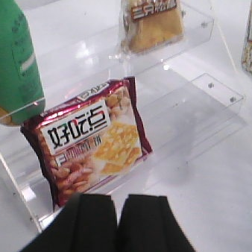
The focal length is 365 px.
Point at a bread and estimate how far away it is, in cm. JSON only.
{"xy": [153, 20], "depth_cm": 46.3}
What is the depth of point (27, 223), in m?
0.442
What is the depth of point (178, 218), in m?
0.441
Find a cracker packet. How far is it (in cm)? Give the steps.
Position in the image: (91, 140)
Edges: (40, 165), (139, 115)
Size in pixels = sqrt((139 - 40)^2 + (165 - 115)^2) = 111 px
Real size ≈ 13.6 cm
Distance = focal length * real size / size in pixels = 365 * 13.6 / 111 = 44.7 cm
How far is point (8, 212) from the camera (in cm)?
45.4
